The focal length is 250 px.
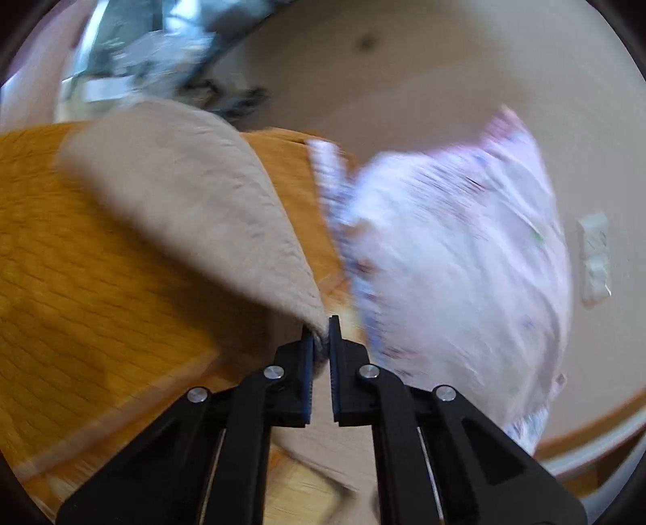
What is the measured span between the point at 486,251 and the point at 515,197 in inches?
3.67

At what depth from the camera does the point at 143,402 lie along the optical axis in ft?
0.28

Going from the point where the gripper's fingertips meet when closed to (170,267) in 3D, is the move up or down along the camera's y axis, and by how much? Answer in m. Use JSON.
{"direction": "up", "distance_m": 0.033}

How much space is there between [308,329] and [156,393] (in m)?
0.09

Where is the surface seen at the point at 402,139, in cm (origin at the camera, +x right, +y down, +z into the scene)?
(14.0, -21.4, 37.4)

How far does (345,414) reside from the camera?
0.06m

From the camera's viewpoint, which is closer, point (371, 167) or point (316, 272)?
point (316, 272)

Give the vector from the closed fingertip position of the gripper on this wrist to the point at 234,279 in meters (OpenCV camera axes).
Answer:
(-0.042, -0.027, -0.014)

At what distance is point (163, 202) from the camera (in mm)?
104

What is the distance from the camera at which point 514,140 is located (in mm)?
253

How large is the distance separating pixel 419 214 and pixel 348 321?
0.489 ft

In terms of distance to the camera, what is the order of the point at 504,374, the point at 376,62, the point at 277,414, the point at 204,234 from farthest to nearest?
the point at 376,62, the point at 504,374, the point at 204,234, the point at 277,414

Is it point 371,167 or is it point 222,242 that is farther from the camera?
point 371,167

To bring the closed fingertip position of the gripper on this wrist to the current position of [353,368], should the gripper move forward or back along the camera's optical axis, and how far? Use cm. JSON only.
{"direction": "back", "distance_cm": 5.1}

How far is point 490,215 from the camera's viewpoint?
0.820 feet

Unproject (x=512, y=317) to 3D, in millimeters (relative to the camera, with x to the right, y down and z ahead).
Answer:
(234, 65, 234)

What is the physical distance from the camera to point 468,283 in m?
0.25

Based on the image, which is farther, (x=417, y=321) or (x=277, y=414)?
(x=417, y=321)

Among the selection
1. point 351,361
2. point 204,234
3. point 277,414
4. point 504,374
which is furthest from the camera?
point 504,374

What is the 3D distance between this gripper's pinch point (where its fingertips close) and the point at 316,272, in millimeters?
124

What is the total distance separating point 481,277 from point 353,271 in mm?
157

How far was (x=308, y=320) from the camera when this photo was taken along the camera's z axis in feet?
0.35

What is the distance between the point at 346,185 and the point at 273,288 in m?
0.23

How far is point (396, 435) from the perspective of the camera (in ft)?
0.16

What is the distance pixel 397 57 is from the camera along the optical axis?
0.31 meters

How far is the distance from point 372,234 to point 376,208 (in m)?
0.03

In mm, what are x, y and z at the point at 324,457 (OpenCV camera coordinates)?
(3, 171, 171)
